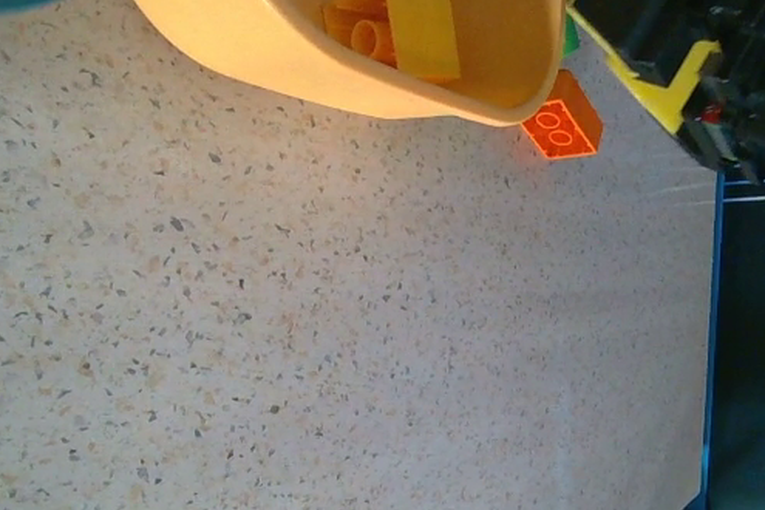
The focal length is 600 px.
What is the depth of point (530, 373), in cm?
36.3
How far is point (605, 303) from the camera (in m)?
0.43
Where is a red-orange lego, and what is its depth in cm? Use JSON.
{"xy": [564, 127], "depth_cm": 33.2}
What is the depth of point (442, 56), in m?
0.23
